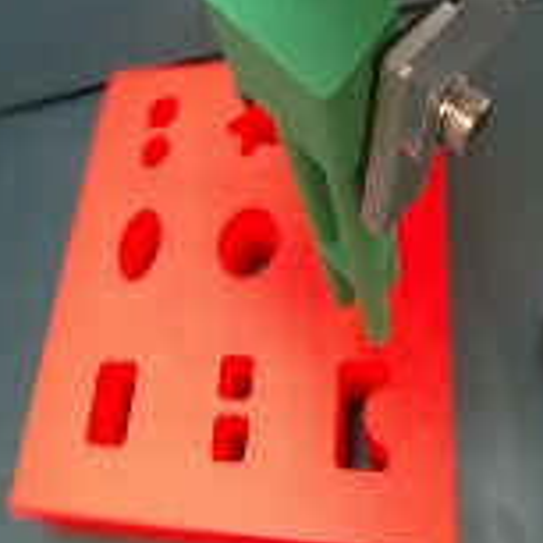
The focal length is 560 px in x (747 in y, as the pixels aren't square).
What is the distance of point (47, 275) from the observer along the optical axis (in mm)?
412

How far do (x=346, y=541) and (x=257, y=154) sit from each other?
0.180 metres

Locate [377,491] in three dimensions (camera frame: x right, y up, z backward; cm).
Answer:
(5.1, -7.9, -26.6)

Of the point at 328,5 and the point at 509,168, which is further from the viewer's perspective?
the point at 509,168

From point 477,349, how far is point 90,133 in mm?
321

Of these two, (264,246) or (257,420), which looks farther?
(264,246)

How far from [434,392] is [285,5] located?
19.9 cm

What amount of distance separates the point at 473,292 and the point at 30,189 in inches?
13.36

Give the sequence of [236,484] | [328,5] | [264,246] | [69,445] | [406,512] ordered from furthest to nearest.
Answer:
[264,246] → [69,445] → [236,484] → [406,512] → [328,5]

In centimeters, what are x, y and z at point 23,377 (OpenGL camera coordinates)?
(-17.0, -5.4, -38.5)

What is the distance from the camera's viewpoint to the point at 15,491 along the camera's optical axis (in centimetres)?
30.3

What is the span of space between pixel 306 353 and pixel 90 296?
135 millimetres

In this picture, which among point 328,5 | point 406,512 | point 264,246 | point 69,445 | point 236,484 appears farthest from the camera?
point 264,246

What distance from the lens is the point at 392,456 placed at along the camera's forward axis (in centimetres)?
27.1

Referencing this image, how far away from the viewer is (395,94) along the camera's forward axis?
0.109 meters

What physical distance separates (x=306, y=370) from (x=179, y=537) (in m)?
0.097

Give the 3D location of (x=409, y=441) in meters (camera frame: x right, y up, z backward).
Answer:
(0.068, -0.062, -0.271)

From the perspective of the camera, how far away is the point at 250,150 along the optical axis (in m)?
0.373

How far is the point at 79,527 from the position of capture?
329 mm

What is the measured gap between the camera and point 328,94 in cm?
10.8

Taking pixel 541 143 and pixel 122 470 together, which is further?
pixel 541 143

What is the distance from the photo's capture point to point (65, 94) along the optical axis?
1.543 ft

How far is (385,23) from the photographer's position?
0.357 ft
